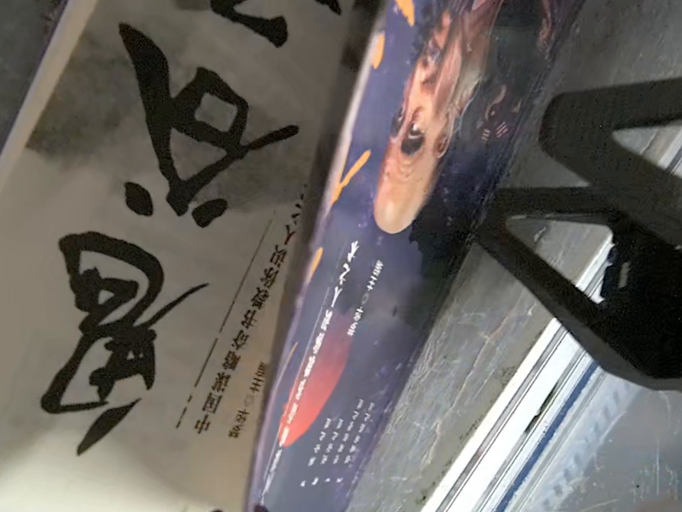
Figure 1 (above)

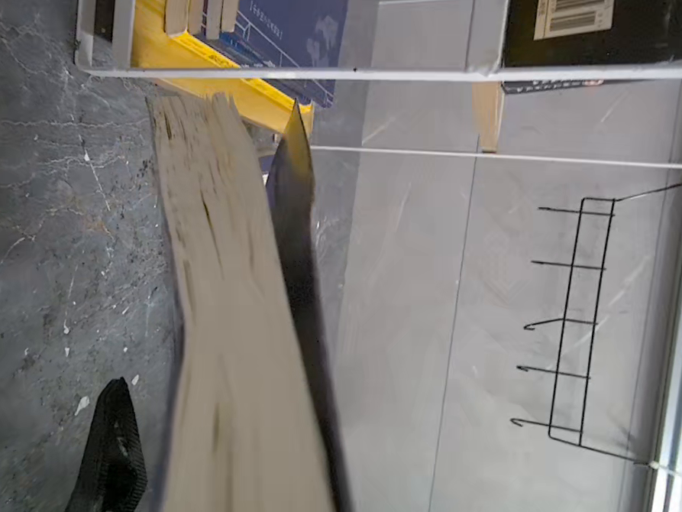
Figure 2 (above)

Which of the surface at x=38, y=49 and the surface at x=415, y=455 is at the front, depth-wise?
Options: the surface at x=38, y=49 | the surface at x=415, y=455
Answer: the surface at x=38, y=49
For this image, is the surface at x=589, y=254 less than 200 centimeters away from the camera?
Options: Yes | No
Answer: Yes
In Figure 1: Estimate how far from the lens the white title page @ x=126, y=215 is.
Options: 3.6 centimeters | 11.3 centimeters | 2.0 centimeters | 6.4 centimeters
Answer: 11.3 centimeters
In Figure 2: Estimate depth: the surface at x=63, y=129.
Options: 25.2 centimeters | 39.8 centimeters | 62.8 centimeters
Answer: 25.2 centimeters
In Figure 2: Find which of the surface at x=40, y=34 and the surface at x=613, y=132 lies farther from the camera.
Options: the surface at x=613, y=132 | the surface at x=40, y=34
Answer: the surface at x=613, y=132
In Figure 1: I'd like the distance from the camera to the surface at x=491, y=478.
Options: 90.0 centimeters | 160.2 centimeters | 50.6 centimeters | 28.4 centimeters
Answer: 28.4 centimeters
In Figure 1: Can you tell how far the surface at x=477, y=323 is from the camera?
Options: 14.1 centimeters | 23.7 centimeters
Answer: 23.7 centimeters
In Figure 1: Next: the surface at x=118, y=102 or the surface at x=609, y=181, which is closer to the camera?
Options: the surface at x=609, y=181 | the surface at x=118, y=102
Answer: the surface at x=118, y=102
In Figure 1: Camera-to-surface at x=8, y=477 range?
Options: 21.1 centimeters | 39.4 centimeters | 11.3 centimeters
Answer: 11.3 centimeters
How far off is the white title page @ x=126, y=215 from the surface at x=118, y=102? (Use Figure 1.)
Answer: 2.4 centimeters
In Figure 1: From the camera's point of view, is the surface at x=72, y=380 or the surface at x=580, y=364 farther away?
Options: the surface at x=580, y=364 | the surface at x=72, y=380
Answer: the surface at x=580, y=364
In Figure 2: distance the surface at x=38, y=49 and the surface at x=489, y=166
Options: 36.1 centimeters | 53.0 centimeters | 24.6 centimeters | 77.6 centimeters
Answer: 77.6 centimeters
